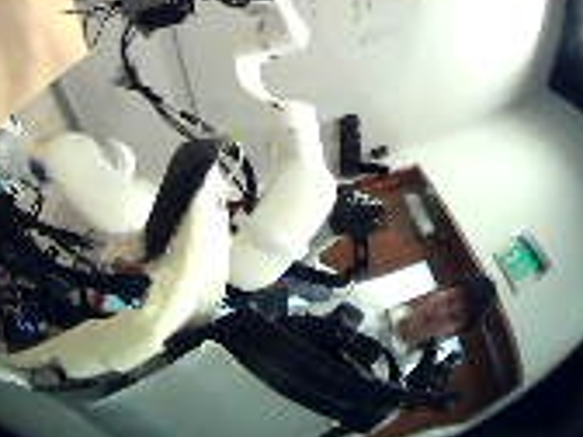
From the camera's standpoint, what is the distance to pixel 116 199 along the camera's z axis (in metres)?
0.34

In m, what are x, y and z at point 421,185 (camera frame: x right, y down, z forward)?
(0.749, -0.105, 1.633)

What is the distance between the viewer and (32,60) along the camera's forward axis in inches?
14.58

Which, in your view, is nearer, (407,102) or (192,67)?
(192,67)

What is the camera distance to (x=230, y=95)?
120.2 cm

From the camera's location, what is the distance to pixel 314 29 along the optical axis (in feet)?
3.09

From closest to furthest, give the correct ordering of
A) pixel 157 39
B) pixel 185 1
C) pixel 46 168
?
pixel 185 1 → pixel 46 168 → pixel 157 39

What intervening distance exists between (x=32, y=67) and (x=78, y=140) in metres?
0.30

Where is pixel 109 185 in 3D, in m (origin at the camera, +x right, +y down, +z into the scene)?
(-0.240, -0.014, 0.340)

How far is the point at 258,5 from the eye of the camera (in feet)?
1.04

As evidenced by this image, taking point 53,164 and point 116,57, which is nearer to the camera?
point 53,164

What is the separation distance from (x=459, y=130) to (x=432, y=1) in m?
0.99

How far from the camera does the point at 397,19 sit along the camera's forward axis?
3.183ft

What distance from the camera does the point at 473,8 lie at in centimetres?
101.4

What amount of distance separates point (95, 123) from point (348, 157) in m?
1.45

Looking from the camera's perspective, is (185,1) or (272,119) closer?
(185,1)

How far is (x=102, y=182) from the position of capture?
0.34 metres

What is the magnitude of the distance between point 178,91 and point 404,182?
1.42 metres

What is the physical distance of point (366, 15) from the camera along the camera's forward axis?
927 mm

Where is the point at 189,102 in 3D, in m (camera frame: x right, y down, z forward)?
(-0.510, -0.530, 1.206)

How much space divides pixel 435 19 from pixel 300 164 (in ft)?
4.08

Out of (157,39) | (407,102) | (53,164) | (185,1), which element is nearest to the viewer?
(185,1)

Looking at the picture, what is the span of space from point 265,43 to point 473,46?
4.851 feet
